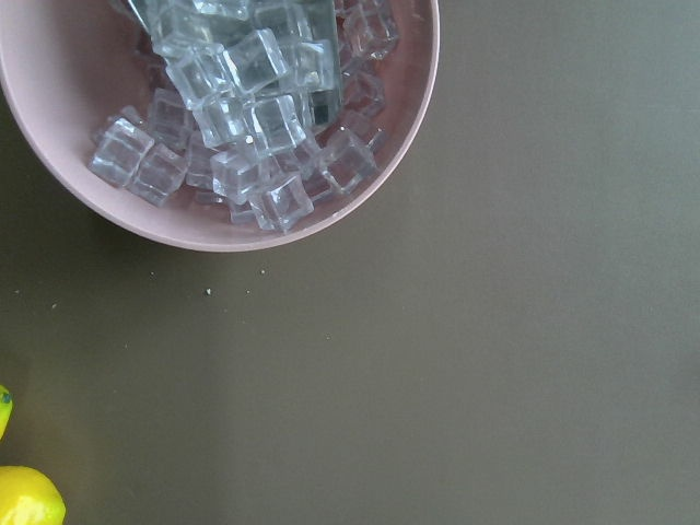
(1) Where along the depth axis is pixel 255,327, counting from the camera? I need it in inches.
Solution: 13.2 in.
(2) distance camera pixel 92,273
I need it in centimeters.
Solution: 32.7 cm.
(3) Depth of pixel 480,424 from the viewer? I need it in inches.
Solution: 13.8 in.
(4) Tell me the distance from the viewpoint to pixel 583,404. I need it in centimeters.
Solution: 35.4 cm.
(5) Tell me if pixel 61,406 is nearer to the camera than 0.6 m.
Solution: Yes.
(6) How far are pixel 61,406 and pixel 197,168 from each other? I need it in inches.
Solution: 7.5 in.
